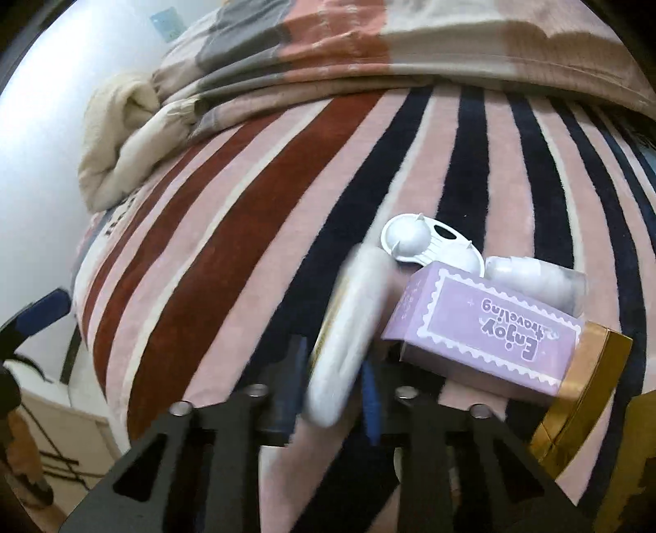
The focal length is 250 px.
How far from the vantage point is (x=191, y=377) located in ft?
0.465

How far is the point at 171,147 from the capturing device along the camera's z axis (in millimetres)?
387

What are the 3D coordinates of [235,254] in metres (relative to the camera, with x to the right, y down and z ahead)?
(-0.070, -0.019, 0.184)

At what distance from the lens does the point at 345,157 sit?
0.206 meters

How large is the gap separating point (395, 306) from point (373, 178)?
104 mm

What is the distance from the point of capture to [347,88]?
283mm

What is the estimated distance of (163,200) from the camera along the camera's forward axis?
306 mm

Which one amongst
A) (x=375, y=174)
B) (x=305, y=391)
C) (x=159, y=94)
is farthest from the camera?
(x=159, y=94)

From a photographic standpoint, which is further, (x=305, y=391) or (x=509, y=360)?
(x=305, y=391)

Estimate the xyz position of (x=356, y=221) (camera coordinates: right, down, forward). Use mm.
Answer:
(19, -38, 163)

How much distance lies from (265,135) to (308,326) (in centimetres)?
27.6

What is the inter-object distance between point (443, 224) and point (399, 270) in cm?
3.6

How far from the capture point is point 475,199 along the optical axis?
0.141 m

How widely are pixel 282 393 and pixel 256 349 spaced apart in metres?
0.063

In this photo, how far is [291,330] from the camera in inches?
5.45

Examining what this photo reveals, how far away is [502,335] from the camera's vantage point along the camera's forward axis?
0.078 metres

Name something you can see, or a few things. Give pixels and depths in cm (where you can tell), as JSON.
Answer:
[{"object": "clear white bottle", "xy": [533, 283]}, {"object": "white plastic holder", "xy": [427, 242], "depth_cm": 12.5}, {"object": "gold box", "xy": [582, 394]}, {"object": "flat white case", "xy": [349, 332], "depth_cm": 10.4}]
